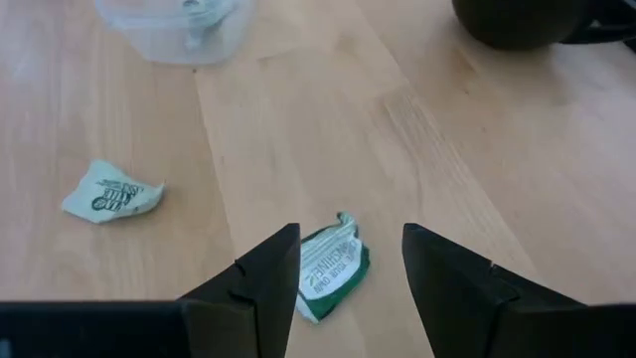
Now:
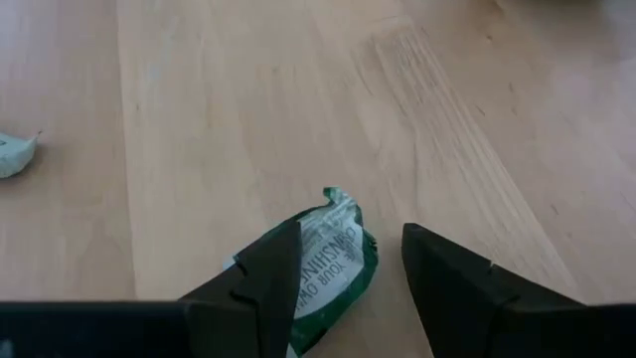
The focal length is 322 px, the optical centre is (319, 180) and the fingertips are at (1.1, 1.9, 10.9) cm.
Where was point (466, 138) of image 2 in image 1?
[453, 166]
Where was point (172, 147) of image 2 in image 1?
[251, 186]
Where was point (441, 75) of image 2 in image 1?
[433, 121]
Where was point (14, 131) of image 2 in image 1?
[146, 181]
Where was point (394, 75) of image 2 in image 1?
[399, 123]
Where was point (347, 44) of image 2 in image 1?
[364, 102]
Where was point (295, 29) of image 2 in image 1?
[326, 94]
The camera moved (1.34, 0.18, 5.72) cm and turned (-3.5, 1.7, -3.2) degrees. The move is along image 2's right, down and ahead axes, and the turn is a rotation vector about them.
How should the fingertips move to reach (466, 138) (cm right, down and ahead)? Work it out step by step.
Same point in image 1: (453, 166)
Lens distortion: small
Without the rotation = (453, 166) rotated by (3.5, -1.7, 3.2) degrees = (444, 154)
Shift in x = 444 - 466 = -22 px
Pixels from centre = 444 - 319 = 125 px
Depth = (focal length × move right - pixels from centre × move ahead) / shift = (322 × 1.34 - 125 × 5.72) / (-22) = (431.48 - 715) / (-22) = -283.52 / (-22) = 12.9 cm
Right of the camera = (x - centre x) × depth / focal length = (466 - 319) × 12.9 / 322 = 5.9 cm
Down from the camera = (y - centre y) × depth / focal length = (138 - 180) × 12.9 / 322 = -1.7 cm
From the fingertips = (right, down, depth) - fingertips = (5.9, -1.7, 12.9) - (1.1, 1.9, 10.9) = (4.8, -3.6, 2.0) cm
If I closed now, would that point be between the fingertips? no
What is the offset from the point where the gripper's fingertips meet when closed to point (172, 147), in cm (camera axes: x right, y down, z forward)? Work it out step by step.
Same point in image 1: (251, 186)
Lens distortion: small
Without the rotation = (251, 186) rotated by (3.5, -1.7, 3.2) degrees = (241, 162)
Shift in x = 241 - 172 = 69 px
Pixels from centre = 241 - 319 = -78 px
Depth = (focal length × move right - pixels from centre × move ahead) / shift = (322 × 1.34 - (-78) × 5.72) / 69 = (431.48 - (-446.16)) / 69 = 877.64 / 69 = 12.7 cm
Right of the camera = (x - centre x) × depth / focal length = (172 - 319) × 12.7 / 322 = -5.8 cm
Down from the camera = (y - centre y) × depth / focal length = (147 - 180) × 12.7 / 322 = -1.3 cm
From the fingertips = (right, down, depth) - fingertips = (-5.8, -1.3, 12.7) - (1.1, 1.9, 10.9) = (-6.9, -3.2, 1.8) cm
If I closed now, would that point be between the fingertips? no
